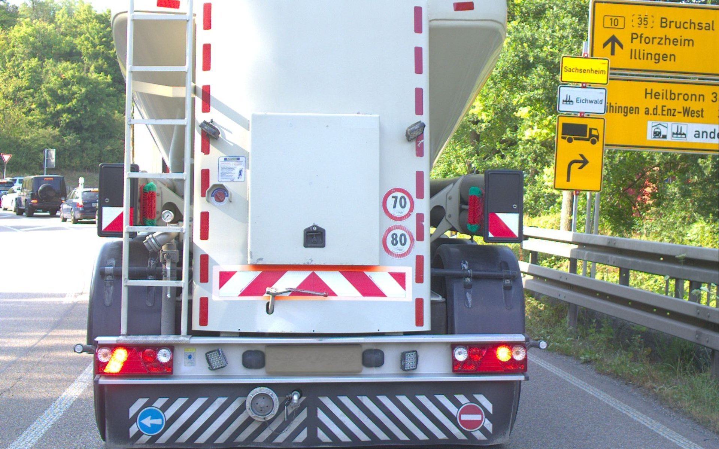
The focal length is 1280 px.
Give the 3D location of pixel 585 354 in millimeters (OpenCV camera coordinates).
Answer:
(2179, 1282, 12255)

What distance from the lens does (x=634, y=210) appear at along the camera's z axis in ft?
103

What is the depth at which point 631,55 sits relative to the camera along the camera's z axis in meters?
17.6

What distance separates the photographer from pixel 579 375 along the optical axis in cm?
1128

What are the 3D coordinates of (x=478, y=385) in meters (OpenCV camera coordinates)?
(0.67, 0.91, 7.11)

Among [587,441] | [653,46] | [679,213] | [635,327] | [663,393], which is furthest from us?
[679,213]

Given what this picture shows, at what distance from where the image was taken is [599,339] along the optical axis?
12791 millimetres

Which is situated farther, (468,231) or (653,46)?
(653,46)

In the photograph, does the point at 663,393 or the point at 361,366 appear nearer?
the point at 361,366

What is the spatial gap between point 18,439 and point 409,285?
270cm

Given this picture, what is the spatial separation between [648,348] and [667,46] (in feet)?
26.9

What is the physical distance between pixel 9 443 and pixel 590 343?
650cm

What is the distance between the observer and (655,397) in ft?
32.7

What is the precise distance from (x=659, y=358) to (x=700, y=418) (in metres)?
2.59

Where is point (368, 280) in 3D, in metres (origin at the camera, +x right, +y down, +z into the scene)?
(0.06, 0.34, 7.13)

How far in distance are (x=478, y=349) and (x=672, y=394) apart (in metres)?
3.19

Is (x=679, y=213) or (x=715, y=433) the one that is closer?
(x=715, y=433)

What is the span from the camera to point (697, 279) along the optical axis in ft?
36.4

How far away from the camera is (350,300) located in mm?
7101

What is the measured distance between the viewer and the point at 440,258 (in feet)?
29.4

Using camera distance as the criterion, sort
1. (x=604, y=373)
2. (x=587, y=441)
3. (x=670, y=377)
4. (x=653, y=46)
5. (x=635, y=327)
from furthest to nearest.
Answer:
(x=653, y=46), (x=635, y=327), (x=604, y=373), (x=670, y=377), (x=587, y=441)

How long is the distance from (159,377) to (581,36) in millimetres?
17460

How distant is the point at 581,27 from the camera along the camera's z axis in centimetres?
2313
